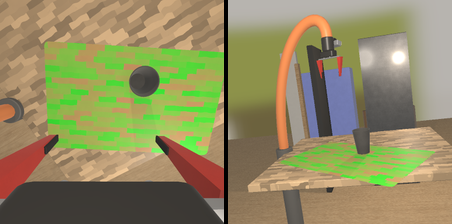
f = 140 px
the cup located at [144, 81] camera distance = 49.0 cm.
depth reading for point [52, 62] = 47.9 cm.
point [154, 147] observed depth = 54.8 cm.
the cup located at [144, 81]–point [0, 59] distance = 49.2 cm.
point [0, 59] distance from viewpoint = 47.7 cm.
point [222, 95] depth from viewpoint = 50.5 cm.
